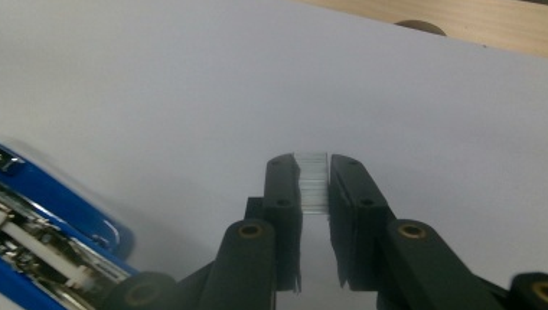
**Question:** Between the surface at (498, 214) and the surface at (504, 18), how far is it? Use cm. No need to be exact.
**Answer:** Approximately 20 centimetres.

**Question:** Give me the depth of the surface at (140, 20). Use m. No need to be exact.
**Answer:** 0.26 metres from the camera.

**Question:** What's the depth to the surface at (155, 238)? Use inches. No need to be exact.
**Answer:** That's 6 inches.

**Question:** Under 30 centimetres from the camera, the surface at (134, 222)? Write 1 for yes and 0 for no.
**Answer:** 1

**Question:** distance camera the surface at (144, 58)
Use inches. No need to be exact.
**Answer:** About 9 inches from the camera.

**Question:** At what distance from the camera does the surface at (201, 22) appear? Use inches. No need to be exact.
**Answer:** That's 10 inches.

